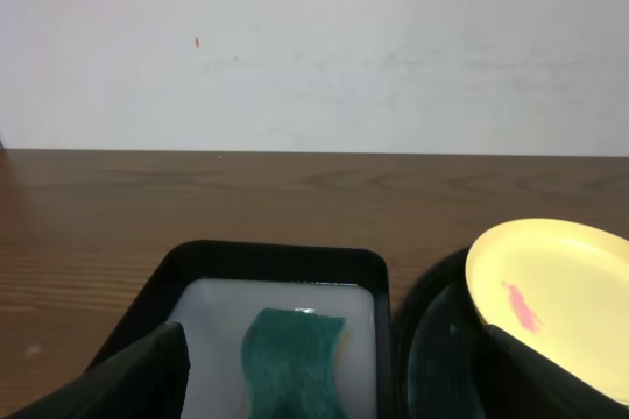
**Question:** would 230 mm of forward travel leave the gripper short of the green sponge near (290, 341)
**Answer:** No.

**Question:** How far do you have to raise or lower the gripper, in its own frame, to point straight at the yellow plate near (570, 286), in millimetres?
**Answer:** You'd move 135 mm down.

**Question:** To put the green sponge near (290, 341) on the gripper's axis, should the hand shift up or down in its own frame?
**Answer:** It's down in the gripper's frame.

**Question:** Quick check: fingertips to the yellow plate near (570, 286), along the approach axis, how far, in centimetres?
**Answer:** Around 19.8 cm to go.

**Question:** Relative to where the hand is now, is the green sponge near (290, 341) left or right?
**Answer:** Pretty sure it's left.

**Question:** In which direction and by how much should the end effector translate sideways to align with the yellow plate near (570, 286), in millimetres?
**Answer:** My estimate is 211 mm to the right.

